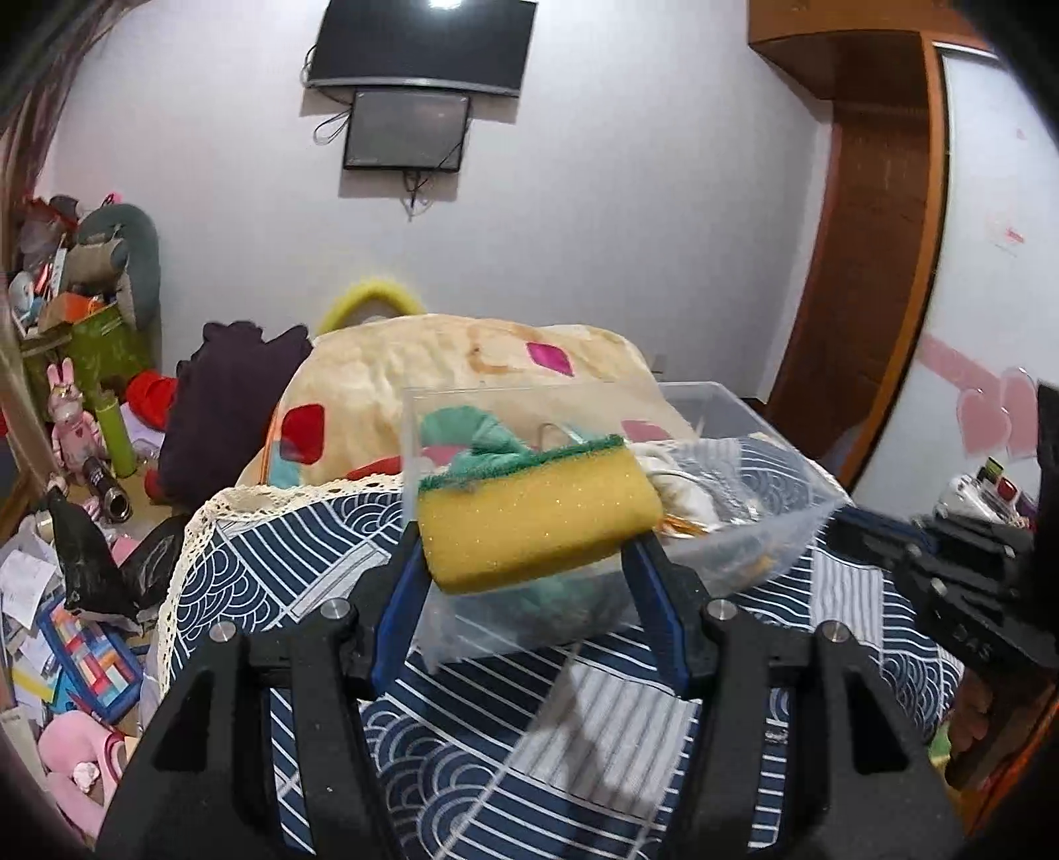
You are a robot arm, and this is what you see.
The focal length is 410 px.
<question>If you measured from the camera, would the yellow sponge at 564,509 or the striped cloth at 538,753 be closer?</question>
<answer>the yellow sponge</answer>
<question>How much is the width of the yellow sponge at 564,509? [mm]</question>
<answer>34 millimetres</answer>
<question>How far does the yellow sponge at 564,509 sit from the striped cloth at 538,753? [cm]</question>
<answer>13.2 centimetres</answer>
